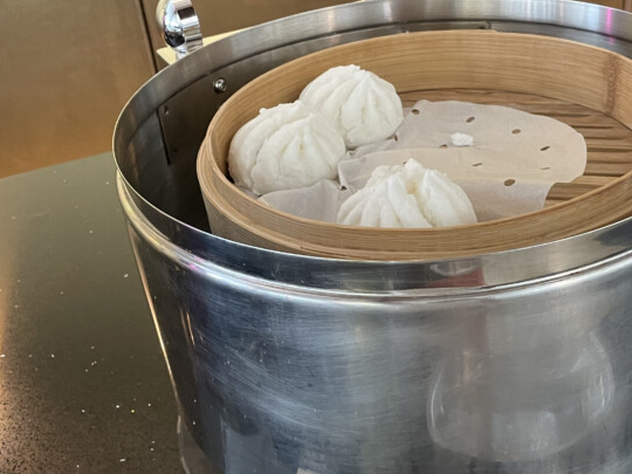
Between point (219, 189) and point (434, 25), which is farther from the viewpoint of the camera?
point (434, 25)

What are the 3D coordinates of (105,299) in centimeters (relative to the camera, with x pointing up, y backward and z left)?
(-6, -92, 20)

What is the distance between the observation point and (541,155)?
66 centimetres

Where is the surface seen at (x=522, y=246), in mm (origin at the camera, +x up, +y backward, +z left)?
(-5, -498, -110)

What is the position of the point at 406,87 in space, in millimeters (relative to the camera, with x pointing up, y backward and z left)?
(119, -764, -73)

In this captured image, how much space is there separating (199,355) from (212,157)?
14 cm

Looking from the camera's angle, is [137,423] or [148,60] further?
[148,60]

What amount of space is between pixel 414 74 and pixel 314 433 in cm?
35

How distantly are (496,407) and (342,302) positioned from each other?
0.10m

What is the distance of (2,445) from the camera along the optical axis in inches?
30.0

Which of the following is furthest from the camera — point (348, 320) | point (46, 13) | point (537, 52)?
point (46, 13)

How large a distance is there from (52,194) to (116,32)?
128 cm

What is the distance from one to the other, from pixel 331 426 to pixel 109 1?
6.27ft

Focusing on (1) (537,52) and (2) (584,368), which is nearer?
(2) (584,368)

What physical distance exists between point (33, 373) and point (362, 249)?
17.1 inches

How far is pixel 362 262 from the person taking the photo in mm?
457

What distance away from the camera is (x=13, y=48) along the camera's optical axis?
2.22 m

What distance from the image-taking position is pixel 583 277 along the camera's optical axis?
46cm

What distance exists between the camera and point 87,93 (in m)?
2.34

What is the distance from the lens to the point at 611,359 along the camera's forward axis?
0.50 metres

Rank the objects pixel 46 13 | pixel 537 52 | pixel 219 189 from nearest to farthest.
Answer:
pixel 219 189 < pixel 537 52 < pixel 46 13

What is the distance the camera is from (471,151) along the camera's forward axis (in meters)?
0.67

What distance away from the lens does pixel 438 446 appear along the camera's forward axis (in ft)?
1.64
